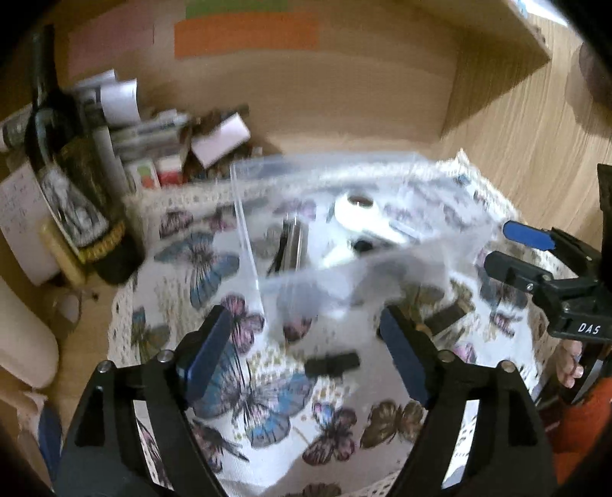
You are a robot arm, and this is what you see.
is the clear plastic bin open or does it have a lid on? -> It's open, with no lid on top.
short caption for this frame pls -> Gripper over butterfly tablecloth with clear bin
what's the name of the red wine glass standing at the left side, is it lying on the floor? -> There's no wine glass at the left; it's a dark bottle, and it's on the table.
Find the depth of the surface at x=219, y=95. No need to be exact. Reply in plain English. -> It's 27 cm away.
